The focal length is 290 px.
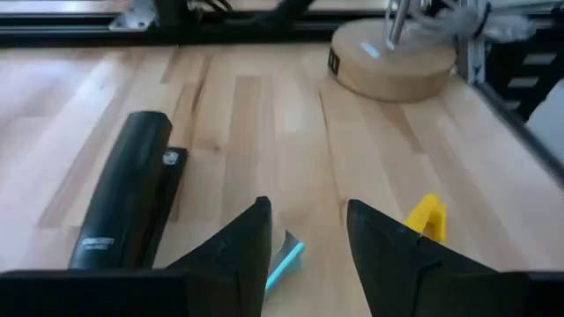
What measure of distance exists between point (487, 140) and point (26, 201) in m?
0.391

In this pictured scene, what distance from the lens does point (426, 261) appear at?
6.1cm

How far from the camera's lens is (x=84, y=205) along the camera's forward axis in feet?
0.690

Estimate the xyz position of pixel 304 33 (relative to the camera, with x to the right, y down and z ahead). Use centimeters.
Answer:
(2.8, -17.7, 39.6)

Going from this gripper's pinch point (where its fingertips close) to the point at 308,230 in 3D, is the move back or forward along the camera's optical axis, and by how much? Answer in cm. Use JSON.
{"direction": "forward", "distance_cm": 8.9}

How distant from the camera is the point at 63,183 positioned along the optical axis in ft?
0.735

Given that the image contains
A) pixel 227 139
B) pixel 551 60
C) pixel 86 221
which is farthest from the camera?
pixel 551 60

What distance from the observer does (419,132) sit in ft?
0.882

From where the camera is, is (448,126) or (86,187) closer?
(86,187)

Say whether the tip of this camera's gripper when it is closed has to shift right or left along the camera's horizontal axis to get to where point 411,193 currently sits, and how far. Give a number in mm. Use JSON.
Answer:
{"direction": "right", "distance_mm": 89}

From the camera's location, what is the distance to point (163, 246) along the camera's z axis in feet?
0.623

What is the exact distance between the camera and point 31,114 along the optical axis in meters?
0.280

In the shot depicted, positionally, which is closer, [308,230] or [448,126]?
[308,230]

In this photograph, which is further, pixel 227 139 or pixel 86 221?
pixel 227 139

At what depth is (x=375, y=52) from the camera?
311mm

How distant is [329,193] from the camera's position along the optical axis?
22.0 cm

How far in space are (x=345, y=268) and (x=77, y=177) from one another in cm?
21.9

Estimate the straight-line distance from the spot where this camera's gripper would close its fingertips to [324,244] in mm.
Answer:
91

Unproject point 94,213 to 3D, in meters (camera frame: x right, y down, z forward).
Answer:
(-0.103, 0.028, 0.153)

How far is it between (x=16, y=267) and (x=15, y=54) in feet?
1.067

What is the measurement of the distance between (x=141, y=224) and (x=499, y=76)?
532 mm

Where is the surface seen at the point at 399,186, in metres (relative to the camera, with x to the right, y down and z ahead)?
(0.091, 0.020, 0.225)

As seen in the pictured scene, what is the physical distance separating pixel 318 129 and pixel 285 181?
70 mm

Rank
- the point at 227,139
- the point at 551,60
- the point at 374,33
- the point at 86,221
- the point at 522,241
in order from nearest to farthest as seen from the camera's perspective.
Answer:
the point at 86,221, the point at 522,241, the point at 227,139, the point at 374,33, the point at 551,60

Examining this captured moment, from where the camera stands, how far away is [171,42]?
38.5cm

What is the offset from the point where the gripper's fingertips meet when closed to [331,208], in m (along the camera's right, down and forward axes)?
(0.025, 0.016, 0.101)

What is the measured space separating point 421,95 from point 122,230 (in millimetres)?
304
